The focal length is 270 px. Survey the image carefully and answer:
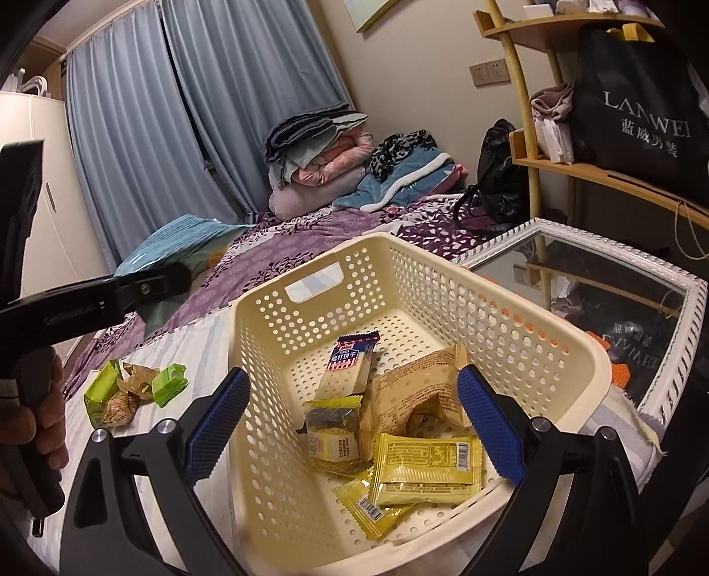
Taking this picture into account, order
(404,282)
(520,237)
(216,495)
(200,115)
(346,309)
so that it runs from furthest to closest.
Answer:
(200,115) → (520,237) → (346,309) → (404,282) → (216,495)

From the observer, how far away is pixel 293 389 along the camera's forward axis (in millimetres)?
287

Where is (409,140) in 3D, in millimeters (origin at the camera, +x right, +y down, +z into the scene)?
(258, -706, 1111)

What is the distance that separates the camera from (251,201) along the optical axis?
149.6 cm

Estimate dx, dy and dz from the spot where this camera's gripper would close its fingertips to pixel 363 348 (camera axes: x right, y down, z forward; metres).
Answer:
(0.009, 0.021, 0.142)

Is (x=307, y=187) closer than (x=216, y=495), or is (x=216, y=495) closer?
(x=216, y=495)

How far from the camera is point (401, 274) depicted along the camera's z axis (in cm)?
30.1

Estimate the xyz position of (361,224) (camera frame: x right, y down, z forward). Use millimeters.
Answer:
(29, -255, 1006)

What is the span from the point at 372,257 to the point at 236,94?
1687mm

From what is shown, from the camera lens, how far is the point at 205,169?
1.257 m

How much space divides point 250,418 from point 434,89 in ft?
4.204

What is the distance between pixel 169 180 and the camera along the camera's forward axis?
4.080 ft

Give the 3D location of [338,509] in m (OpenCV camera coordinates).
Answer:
(-0.011, 0.165, 0.158)

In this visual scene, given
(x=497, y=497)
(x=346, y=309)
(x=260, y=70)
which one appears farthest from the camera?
(x=260, y=70)

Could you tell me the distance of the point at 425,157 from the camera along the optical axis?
43.10 inches

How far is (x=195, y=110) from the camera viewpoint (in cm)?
110.0

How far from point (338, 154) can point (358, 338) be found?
1.244 metres

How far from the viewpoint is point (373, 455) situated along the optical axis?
181 mm

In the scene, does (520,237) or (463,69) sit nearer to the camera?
(520,237)

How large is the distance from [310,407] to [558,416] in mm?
188

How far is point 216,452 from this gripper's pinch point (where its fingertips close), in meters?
0.077

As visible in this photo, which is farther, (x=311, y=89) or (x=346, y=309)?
(x=311, y=89)

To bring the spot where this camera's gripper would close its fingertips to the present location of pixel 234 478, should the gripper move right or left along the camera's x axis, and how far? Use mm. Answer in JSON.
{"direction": "left", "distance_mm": 60}

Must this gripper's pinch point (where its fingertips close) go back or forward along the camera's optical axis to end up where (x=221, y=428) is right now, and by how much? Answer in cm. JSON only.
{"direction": "back", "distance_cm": 5.0}

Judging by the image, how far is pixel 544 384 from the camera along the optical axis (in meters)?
0.139

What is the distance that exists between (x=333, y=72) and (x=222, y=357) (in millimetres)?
1777

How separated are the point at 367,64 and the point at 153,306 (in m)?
1.704
